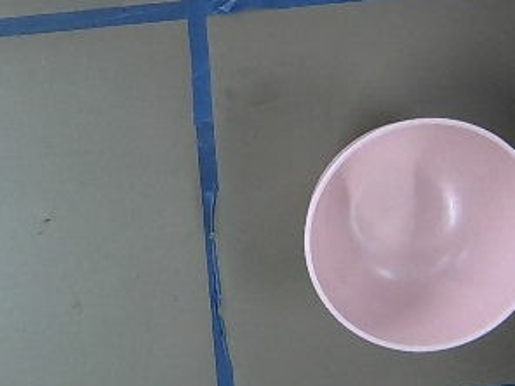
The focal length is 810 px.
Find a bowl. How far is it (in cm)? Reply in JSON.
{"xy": [427, 223], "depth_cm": 45.0}
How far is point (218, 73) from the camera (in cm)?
43.8
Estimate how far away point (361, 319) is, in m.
0.414
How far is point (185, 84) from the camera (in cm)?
43.9
